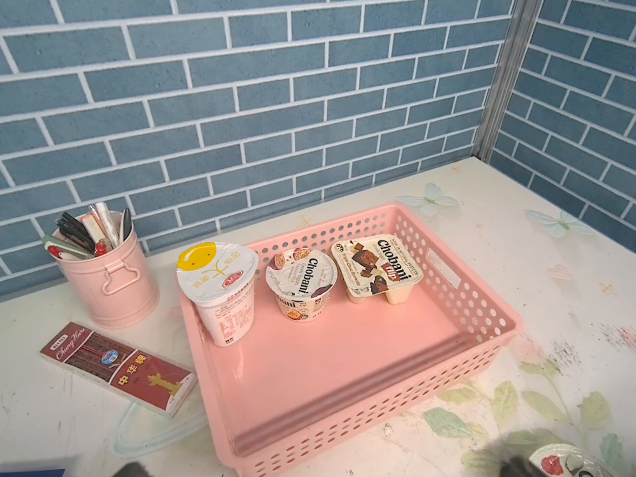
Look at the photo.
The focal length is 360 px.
Question: Along the approach direction, how far is the pink basket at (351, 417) past the fingertips? Roughly is fine. Tell me briefly.
Answer: About 19 cm, forward only.

Question: State whether the pink basket appears left or right of the gripper. Tell me briefly.
Answer: Pretty sure it's right.

